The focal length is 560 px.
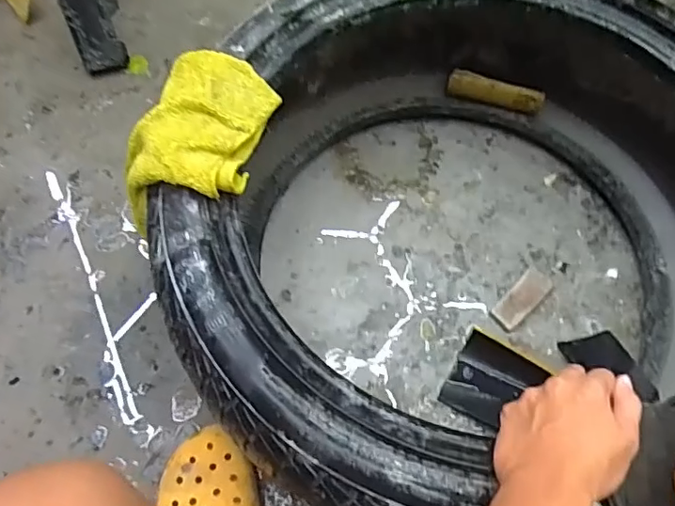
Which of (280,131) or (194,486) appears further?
(280,131)

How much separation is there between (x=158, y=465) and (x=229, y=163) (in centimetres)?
37.5

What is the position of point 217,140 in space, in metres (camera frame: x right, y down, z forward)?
(-0.113, -0.105, 0.525)

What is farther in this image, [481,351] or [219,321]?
[481,351]

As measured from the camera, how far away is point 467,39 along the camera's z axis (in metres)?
0.845

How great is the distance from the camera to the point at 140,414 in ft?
2.182

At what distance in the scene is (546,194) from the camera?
829 millimetres

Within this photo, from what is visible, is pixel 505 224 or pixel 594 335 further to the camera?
pixel 505 224

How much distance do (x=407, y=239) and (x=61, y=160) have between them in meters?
0.538

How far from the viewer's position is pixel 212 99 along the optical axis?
0.551 meters

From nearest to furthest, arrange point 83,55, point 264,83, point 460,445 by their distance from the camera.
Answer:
point 460,445 < point 264,83 < point 83,55

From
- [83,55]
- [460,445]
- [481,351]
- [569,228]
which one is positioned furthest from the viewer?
[83,55]

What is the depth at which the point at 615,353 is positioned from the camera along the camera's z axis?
2.291 feet

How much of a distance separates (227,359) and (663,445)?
339 millimetres

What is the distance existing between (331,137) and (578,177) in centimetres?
37.5

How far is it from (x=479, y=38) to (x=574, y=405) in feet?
2.028

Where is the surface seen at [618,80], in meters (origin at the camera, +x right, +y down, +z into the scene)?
(0.391, -0.240, 0.779)

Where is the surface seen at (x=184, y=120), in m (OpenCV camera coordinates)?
(-0.148, -0.128, 0.541)

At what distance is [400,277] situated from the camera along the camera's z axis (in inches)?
30.02

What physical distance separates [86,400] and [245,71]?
0.441 m

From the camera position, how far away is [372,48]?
82.0cm

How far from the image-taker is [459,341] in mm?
720

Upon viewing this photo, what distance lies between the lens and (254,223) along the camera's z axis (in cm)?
76.1
